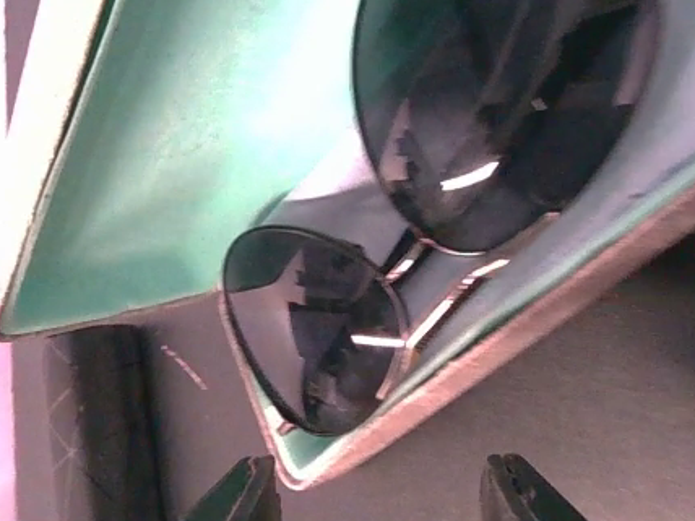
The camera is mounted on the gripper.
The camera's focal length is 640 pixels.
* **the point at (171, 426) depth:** 27.8 cm
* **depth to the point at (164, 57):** 11.5 cm
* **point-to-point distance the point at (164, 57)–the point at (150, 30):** 1.0 cm
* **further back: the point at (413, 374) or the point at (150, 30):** the point at (413, 374)
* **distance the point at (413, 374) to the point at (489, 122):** 5.5 cm
